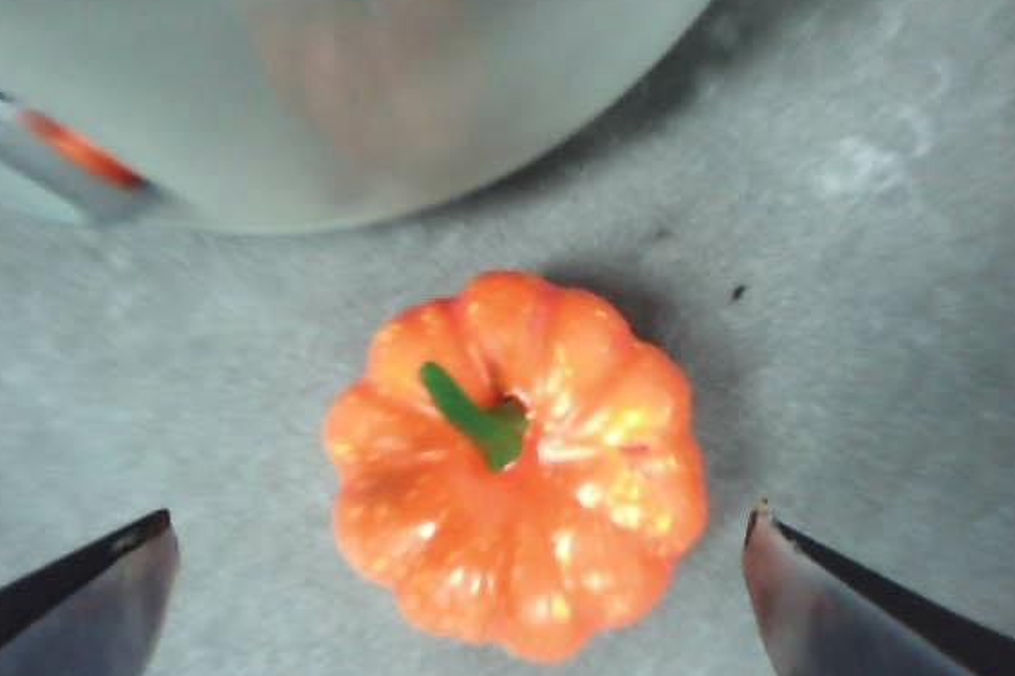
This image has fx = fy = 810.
the orange pumpkin est. width	8 centimetres
estimated depth of the orange pumpkin	16 centimetres
